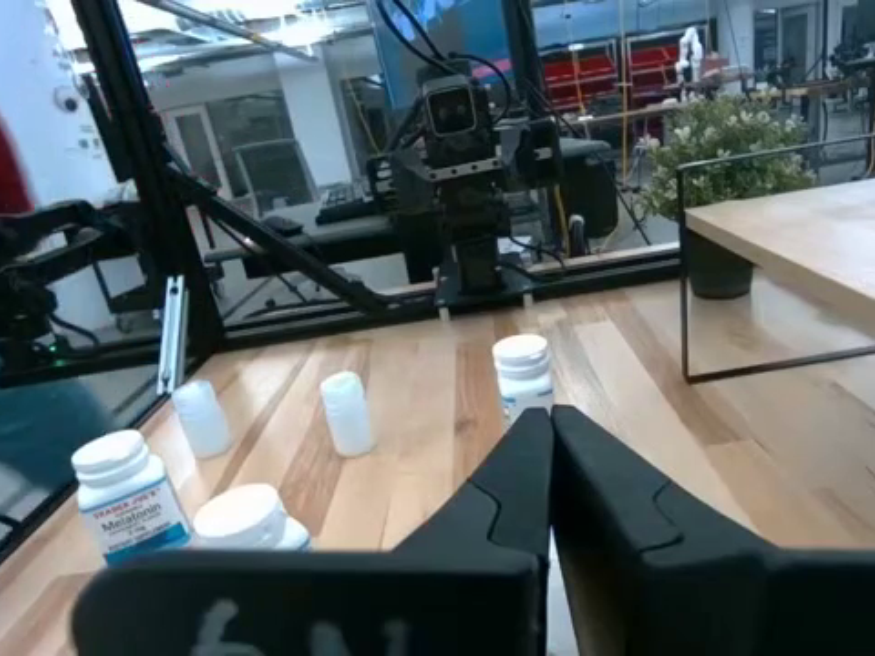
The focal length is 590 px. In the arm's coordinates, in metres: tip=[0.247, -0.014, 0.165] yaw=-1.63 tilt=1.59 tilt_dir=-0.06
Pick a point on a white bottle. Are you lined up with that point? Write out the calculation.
White bottle: at (128, 503)
Spot straight below the gripper: below the image
Gap right in the image ≈ -0.262 m
Gap up in the image ≈ 0.208 m
Image right, in the arm's axes = (cos(yaw), sin(yaw)) = (cos(-1.63), sin(-1.63)) = (-0.059, -0.998)
Image up, in the arm's axes = (-sin(yaw), cos(yaw)) = (0.998, -0.059)
Move = gap right · image right + gap up · image up = -0.262 · (-0.059, -0.998) + 0.208 · (0.998, -0.059) = (0.223, 0.249) m
Goal = tip + move = (0.247, -0.014) + (0.223, 0.249) = (0.470, 0.235) m
Length of the move = √(0.223² + 0.249²) = 0.334 m
Lined up (within 0.02 m)? 0.334 ≥ 0.02, so no
